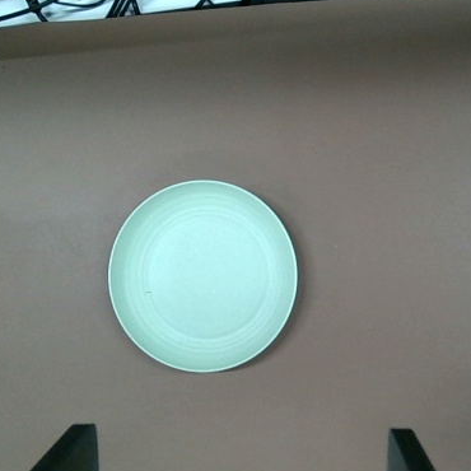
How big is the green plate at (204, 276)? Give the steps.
Real size ≈ 23.0 cm
Edge pixels: (135, 344), (270, 209)
Apparent size = sqrt((270 - 135)^2 + (344 - 209)^2) = 191 px
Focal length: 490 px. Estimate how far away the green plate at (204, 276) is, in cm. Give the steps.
Distance = focal length * real size / apparent size = 490 * 23.0 / 191 = 59.0 cm
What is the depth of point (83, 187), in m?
0.620
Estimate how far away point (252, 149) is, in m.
0.604
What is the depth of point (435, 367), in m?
0.578
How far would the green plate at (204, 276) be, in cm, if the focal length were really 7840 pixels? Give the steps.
Distance = focal length * real size / apparent size = 7840 * 23.0 / 191 = 944.1 cm
